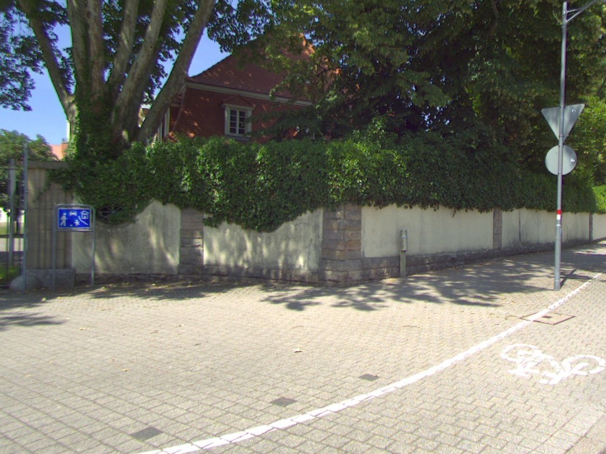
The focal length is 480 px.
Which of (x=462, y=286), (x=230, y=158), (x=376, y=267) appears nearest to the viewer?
(x=462, y=286)

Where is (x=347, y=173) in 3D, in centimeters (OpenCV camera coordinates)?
(94, -109, 998)

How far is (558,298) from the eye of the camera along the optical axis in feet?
26.8

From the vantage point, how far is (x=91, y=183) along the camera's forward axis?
12100mm

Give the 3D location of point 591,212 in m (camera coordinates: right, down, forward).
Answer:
(14.29, -0.68, 22.16)

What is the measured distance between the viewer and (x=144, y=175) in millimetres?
12070

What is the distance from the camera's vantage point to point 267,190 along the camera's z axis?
11.2 m

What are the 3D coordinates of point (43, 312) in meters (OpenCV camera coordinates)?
(-4.23, 1.36, 8.40)

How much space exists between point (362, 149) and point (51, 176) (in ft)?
23.8

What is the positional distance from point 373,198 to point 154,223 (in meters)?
5.56

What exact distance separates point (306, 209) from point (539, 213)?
10.3m

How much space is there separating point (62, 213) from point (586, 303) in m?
10.8

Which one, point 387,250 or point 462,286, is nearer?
point 462,286

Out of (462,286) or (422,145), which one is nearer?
(462,286)

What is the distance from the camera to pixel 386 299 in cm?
847

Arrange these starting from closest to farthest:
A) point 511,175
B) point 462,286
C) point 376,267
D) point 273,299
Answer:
1. point 273,299
2. point 462,286
3. point 376,267
4. point 511,175

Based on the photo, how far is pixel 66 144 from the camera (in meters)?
15.0

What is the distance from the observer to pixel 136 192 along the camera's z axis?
39.9ft

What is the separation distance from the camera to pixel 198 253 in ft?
39.7

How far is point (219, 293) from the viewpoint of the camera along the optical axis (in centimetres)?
979

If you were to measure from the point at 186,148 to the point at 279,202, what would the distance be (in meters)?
2.73

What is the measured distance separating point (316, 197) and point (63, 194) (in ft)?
20.1
